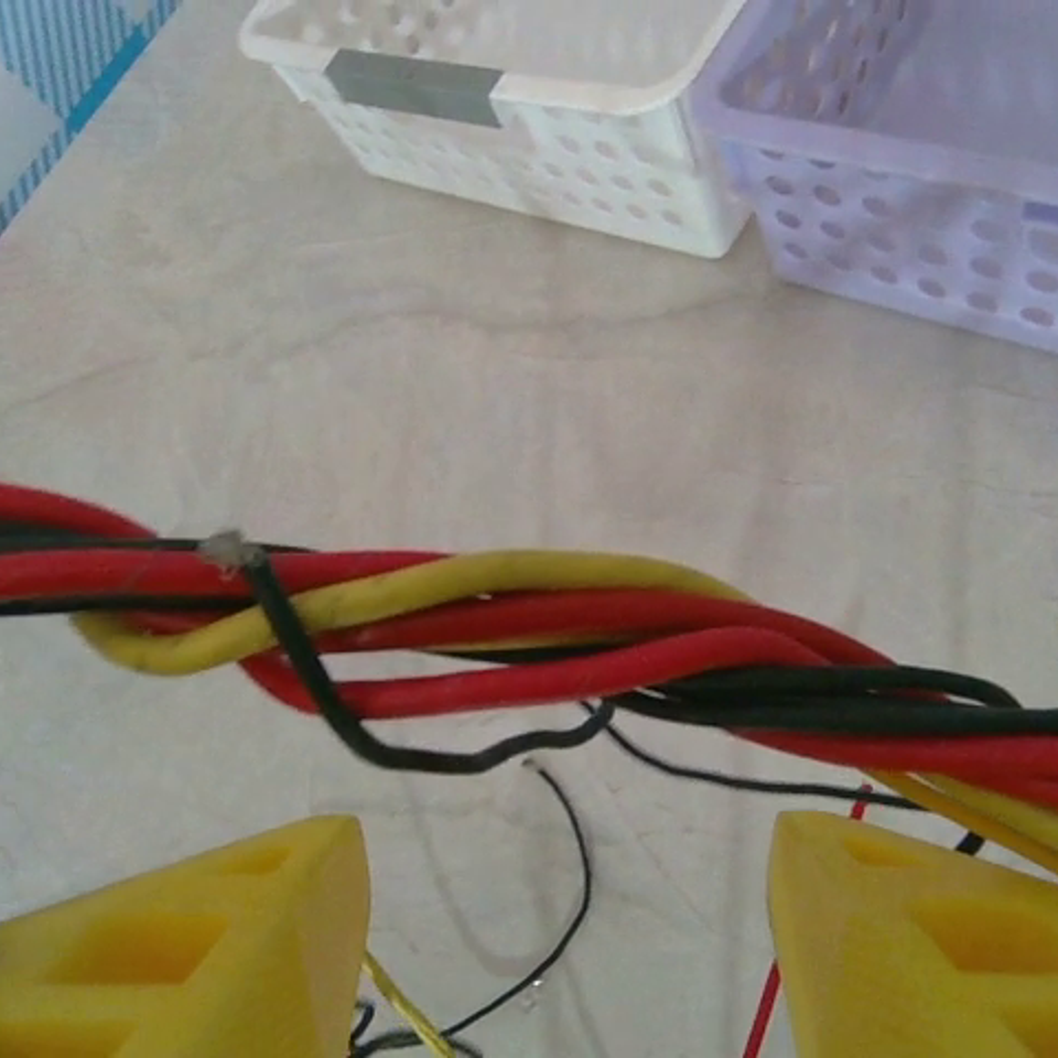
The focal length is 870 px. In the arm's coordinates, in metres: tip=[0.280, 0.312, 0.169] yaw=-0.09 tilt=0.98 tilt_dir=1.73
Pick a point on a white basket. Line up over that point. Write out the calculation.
White basket: at (534, 109)
Spot straight below the gripper: (771, 925)
Error right in the image: about -0.032 m
Error up in the image: about 0.221 m
Image right, in the arm's axes = (cos(yaw), sin(yaw)) = (cos(-0.09), sin(-0.09)) = (0.996, -0.090)
Image up, in the arm's axes = (-sin(yaw), cos(yaw)) = (0.090, 0.996)
Move = error right * image right + error up * image up = -0.032 * (0.996, -0.090) + 0.221 * (0.090, 0.996) = (-0.012, 0.223) m
Target = tip + move = (0.280, 0.312) + (-0.012, 0.223) = (0.268, 0.535) m
Distance to move = sqrt((-0.012)^2 + 0.223^2) = 0.223 m
Lined up before moving (within 0.02 m)? 0.223 >= 0.02, so no
